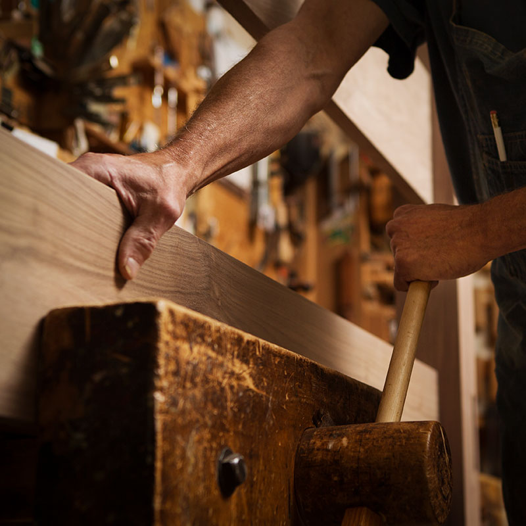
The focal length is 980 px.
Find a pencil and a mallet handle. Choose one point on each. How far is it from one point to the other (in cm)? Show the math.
Pencil: pixel (498, 136), depth: about 142.9 cm
Mallet handle: pixel (404, 352), depth: about 123.7 cm
Offset in the image plane: about 34.0 cm
Depth offset = 142.9 - 123.7 = 19.2 cm
Total distance = sqrt(offset in the image plane^2 + depth offset^2) = sqrt(34.0^2 + 19.2^2) = 39.0 cm
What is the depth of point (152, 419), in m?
0.867
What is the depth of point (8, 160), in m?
0.908
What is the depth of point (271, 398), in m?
1.016
